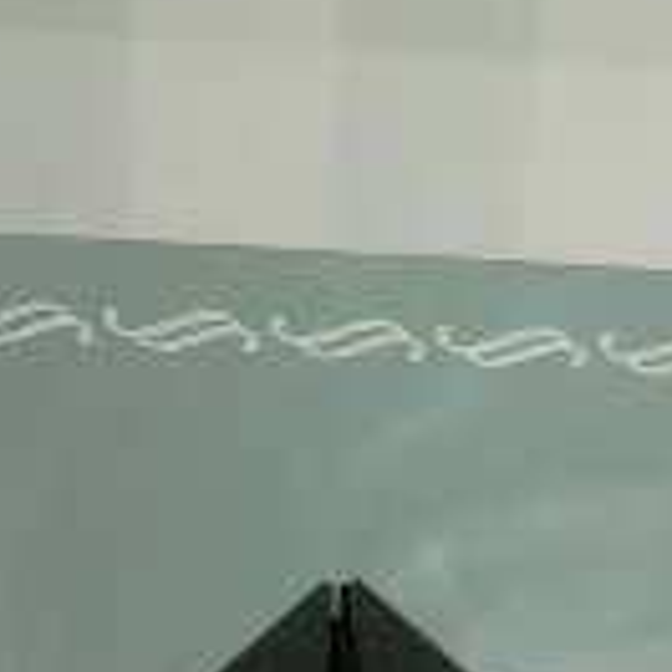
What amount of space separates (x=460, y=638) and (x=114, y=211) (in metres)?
0.133

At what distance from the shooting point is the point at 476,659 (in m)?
0.287

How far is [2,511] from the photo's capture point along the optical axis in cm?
27.2

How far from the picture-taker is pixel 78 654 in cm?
28.7

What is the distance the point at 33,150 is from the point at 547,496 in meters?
0.139

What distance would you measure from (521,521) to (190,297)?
9.4cm

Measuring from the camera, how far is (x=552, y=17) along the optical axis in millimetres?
239

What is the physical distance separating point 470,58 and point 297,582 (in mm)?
128

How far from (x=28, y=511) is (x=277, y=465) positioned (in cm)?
6.0

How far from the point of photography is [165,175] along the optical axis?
246mm

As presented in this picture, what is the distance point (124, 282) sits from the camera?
254 mm

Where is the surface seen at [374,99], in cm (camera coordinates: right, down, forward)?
(0.8, -4.8, 24.1)

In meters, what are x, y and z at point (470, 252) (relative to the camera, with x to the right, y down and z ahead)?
(0.029, -0.018, 0.253)

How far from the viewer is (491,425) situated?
0.874 feet

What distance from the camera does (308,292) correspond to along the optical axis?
0.255 metres

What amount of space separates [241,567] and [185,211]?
8.8cm

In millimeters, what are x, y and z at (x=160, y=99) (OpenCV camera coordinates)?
(-36, -48, 241)

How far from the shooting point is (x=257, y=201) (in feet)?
0.814
